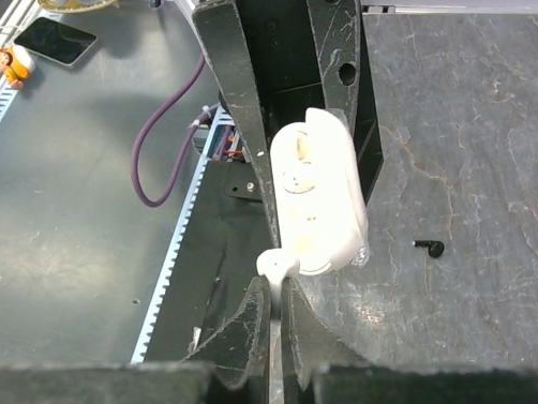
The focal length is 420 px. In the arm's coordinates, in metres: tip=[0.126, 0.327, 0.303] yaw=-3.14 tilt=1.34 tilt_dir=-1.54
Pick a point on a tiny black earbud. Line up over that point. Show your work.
Tiny black earbud: pixel (436, 248)
Spot straight below the gripper: (316, 387)
Gap right in the image ≈ 0.132 m
Gap up in the image ≈ 0.135 m
Image right, in the arm's axes = (cos(yaw), sin(yaw)) = (cos(-3.14), sin(-3.14)) = (-1.000, -0.002)
Image up, in the arm's axes = (-sin(yaw), cos(yaw)) = (0.002, -1.000)
Move = gap right × image right + gap up × image up = 0.132 × (-1.000, -0.002) + 0.135 × (0.002, -1.000) = (-0.132, -0.135) m
New position = tip + move = (0.126, 0.327) + (-0.132, -0.135) = (-0.006, 0.192) m
Length of the move = √((-0.132)² + (-0.135)²) = 0.189 m
Lined up before moving (within 0.02 m)? 0.189 ≥ 0.02, so no
